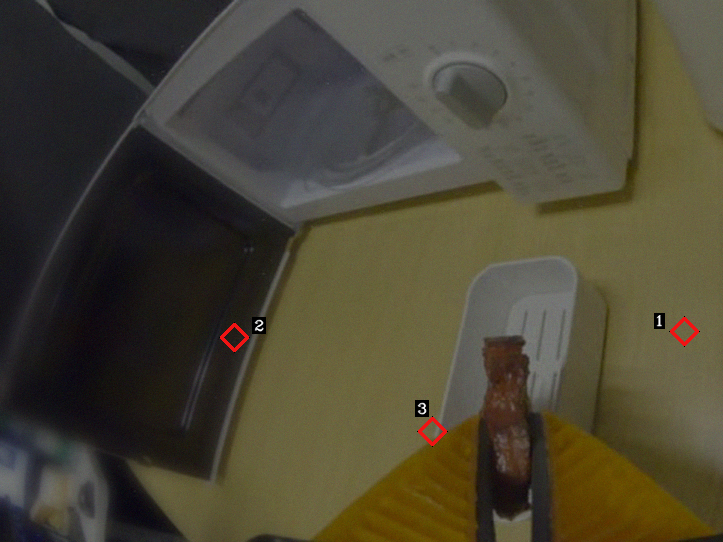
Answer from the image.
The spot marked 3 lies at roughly 31 centimetres from the camera.
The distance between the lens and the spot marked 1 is 21 centimetres.
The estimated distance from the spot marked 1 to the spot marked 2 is 44 centimetres.
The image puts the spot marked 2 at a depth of 52 centimetres.
